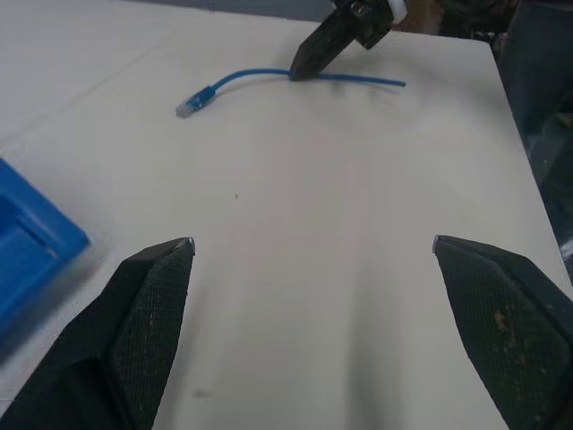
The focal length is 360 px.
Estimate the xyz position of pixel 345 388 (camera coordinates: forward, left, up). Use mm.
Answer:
(149, -25, -73)

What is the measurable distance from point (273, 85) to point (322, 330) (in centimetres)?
26.1

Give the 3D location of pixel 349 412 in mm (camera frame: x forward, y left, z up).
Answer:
(142, -26, -80)

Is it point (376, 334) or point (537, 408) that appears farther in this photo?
point (376, 334)

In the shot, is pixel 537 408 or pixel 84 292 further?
pixel 84 292

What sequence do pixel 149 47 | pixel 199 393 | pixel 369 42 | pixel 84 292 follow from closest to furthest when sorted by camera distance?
1. pixel 199 393
2. pixel 84 292
3. pixel 369 42
4. pixel 149 47

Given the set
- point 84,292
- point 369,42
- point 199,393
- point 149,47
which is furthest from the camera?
point 149,47

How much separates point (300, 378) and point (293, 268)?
0.196 ft

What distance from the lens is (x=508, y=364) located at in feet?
0.225

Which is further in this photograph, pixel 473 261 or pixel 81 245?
pixel 81 245

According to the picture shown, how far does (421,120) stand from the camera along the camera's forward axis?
12.46 inches

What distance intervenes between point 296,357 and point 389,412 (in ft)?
0.143

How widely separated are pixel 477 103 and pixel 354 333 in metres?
0.298

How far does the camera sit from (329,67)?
383mm

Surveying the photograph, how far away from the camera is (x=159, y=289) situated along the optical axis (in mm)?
77

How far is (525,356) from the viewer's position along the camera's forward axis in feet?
0.210

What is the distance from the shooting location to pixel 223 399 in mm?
138

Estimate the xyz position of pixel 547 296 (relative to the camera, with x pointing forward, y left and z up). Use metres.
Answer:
(0.065, -0.048, -0.015)

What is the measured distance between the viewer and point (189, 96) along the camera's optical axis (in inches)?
12.98

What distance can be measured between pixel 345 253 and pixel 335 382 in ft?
0.239

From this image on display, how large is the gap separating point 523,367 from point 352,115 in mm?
279

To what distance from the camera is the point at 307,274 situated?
0.626 ft

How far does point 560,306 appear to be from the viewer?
2.45 inches
